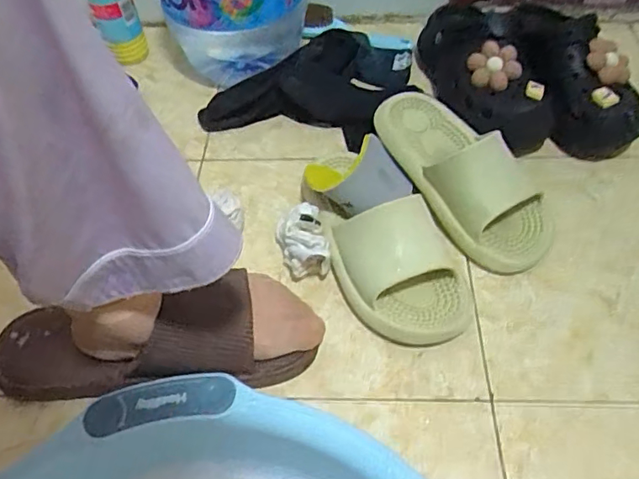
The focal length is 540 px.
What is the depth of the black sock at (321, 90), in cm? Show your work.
Edges: (198, 118), (410, 50)
True size across the view ≈ 30.5 cm
Size in pixels = √((410 − 198)² + (118 − 50)²) = 223 px
Distance = focal length × true size / size in pixels = 540 × 30.5 / 223 = 73.9 cm
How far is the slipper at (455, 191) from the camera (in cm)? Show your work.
Edges: (407, 92), (531, 267)
True size across the view ≈ 23.5 cm
Size in pixels = √((531 − 407)² + (267 − 92)²) = 214 px
Distance = focal length × true size / size in pixels = 540 × 23.5 / 214 = 59.3 cm
